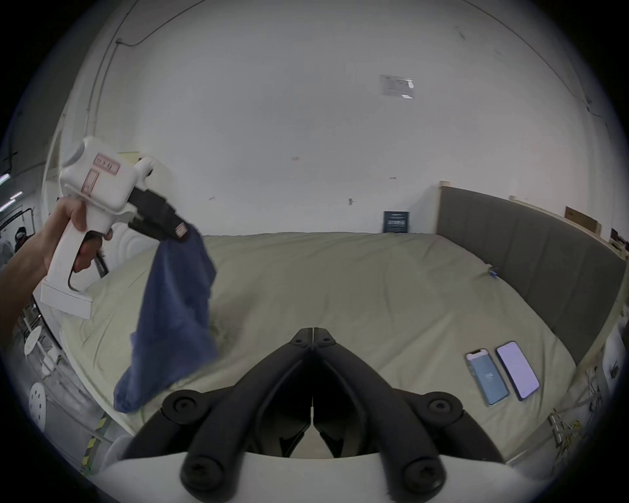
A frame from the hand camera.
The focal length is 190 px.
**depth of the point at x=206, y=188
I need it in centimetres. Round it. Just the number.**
117

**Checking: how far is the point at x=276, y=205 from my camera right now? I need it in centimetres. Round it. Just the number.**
118

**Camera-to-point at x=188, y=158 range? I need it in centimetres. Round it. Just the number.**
109

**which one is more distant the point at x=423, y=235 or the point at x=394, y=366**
point at x=423, y=235

